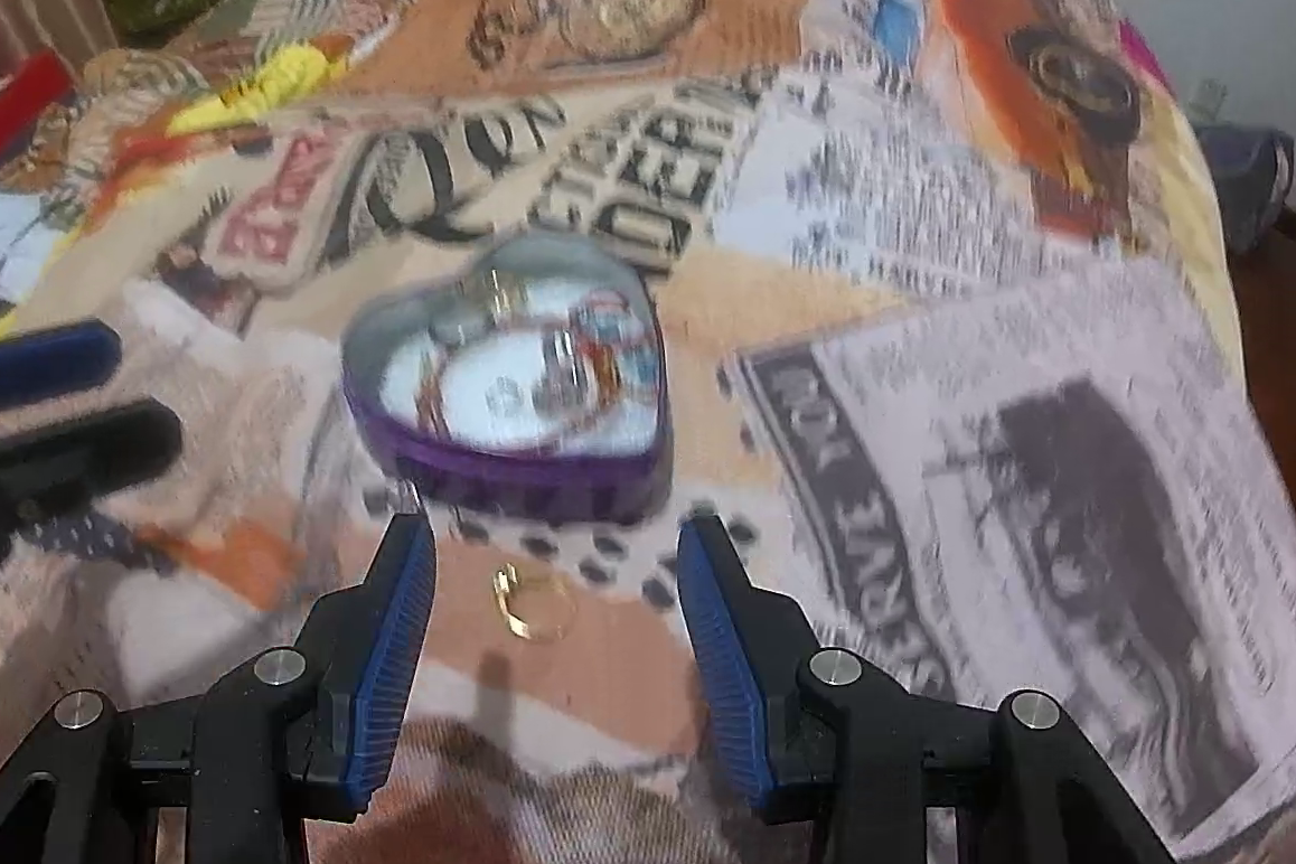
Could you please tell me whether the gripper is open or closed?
The gripper is open.
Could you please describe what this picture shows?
A black and blue gripper is over a fabric printed with newspaper-style text and pictures, where a gold-coloured ring lies near a purple heart-shaped box with small shiny items inside.
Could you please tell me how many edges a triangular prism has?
A triangular prism has nine edges.
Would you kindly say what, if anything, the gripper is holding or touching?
The gripper does not appear to be holding anything.
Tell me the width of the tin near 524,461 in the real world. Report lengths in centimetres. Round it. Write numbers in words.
Ten centimetres.
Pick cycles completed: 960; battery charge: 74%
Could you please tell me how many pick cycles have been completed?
960 pick cycles have been completed.
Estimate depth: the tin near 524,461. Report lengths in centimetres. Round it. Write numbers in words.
Nineteen centimetres.
